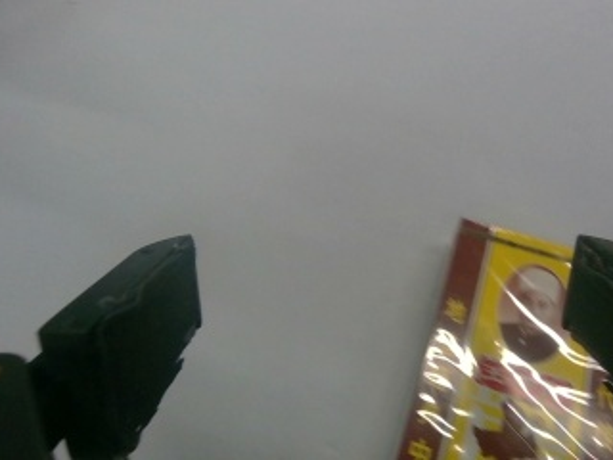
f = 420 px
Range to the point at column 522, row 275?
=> 138 mm.
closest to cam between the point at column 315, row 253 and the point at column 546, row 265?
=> The point at column 546, row 265.
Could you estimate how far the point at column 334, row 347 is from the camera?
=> 156 mm.
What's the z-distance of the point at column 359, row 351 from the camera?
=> 154 mm.
